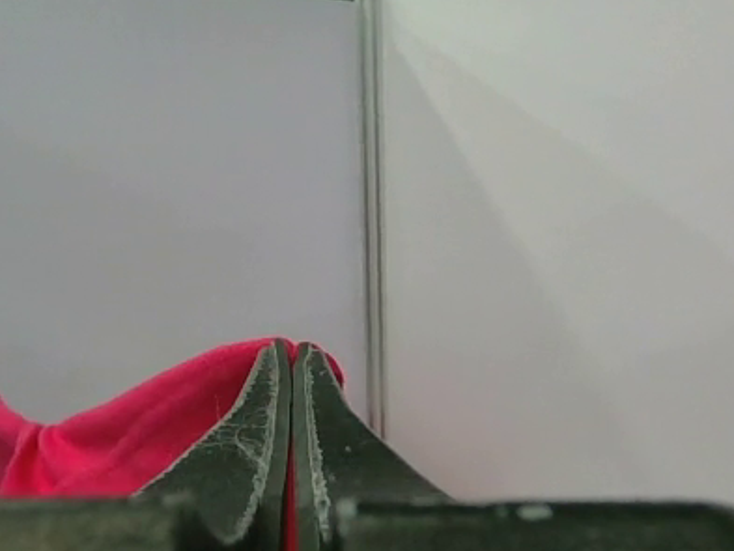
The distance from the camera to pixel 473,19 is 108.2 cm.
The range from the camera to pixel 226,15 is 107.9 cm.
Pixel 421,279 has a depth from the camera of 123.9 cm.
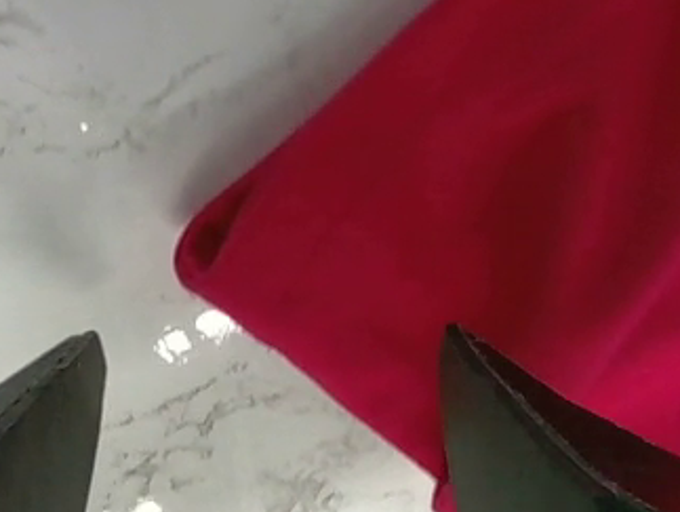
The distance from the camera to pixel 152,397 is 18.1 cm.
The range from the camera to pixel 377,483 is 21.8 cm.
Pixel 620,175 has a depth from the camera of 15.8 cm.
